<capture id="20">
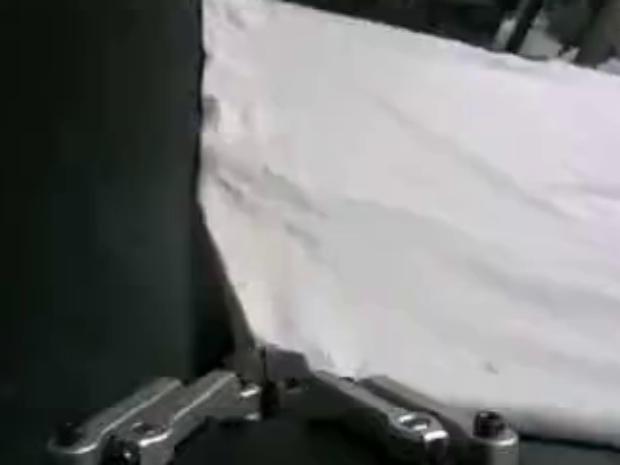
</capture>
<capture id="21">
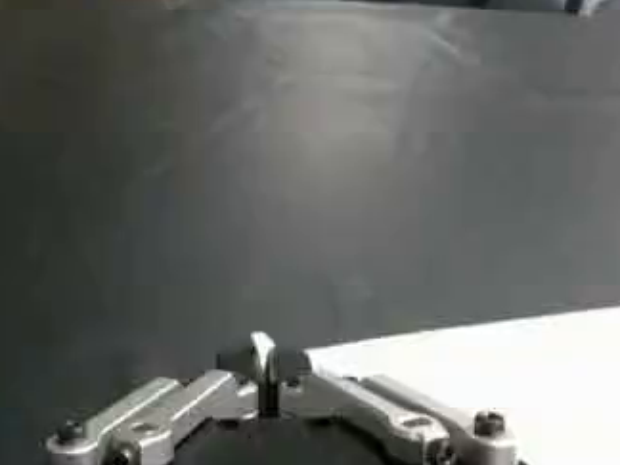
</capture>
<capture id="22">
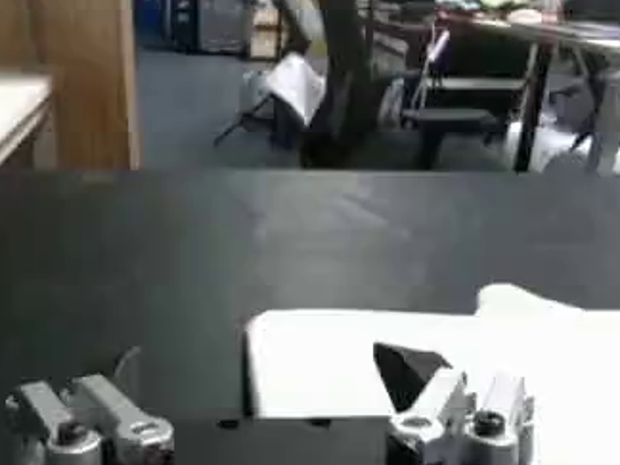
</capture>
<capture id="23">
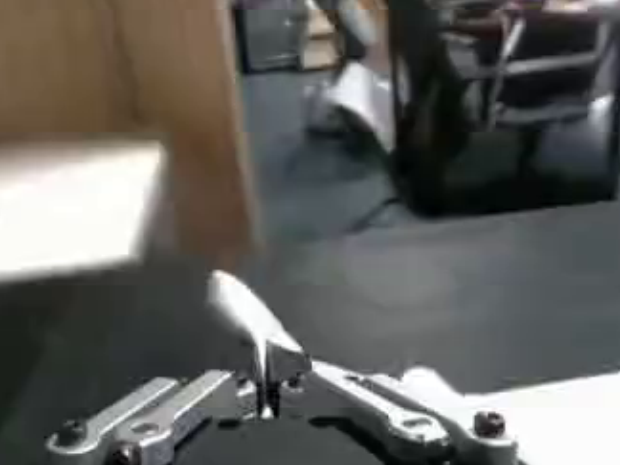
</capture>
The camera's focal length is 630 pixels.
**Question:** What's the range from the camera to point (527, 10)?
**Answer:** Point (527, 10) lies at roughly 2118 mm from the camera.

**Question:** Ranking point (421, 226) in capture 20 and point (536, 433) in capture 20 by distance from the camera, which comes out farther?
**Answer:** Of point (421, 226) in capture 20 and point (536, 433) in capture 20, the more remote from the camera is point (421, 226) in capture 20.

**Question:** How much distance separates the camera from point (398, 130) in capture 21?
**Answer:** The camera is separated from point (398, 130) in capture 21 by 383 mm.

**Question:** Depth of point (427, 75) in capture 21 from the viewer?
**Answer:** The camera sees point (427, 75) in capture 21 at a depth of 447 mm.

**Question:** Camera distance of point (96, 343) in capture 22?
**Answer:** The depth of point (96, 343) in capture 22 is 318 mm.

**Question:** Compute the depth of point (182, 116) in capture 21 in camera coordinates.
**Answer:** Point (182, 116) in capture 21 is at a depth of 368 mm.

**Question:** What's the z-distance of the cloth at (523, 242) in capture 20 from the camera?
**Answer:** Relative to the camera, the cloth at (523, 242) in capture 20 sits at a depth of 377 mm.

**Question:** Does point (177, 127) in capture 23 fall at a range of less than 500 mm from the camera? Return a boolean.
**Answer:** False

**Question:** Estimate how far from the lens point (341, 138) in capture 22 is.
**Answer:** From the lens, point (341, 138) in capture 22 is about 1693 mm away.

